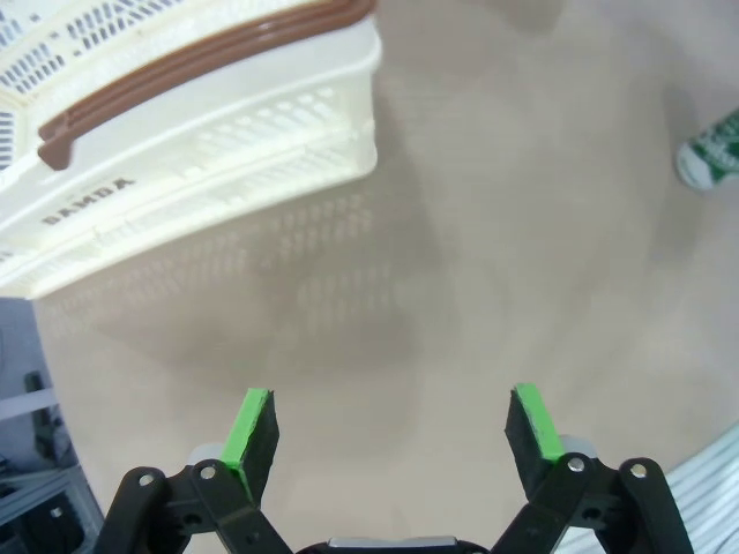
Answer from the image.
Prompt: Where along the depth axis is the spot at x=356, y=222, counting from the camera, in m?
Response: approx. 0.331 metres

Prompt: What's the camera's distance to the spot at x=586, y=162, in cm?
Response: approx. 32.5 centimetres

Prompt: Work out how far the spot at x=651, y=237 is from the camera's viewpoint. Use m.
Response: approx. 0.320 metres

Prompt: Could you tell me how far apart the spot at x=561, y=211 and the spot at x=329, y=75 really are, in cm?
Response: approx. 24.3 centimetres

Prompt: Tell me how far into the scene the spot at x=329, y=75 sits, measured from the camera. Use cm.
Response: approx. 16.2 centimetres

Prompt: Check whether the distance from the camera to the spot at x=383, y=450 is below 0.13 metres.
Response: nope

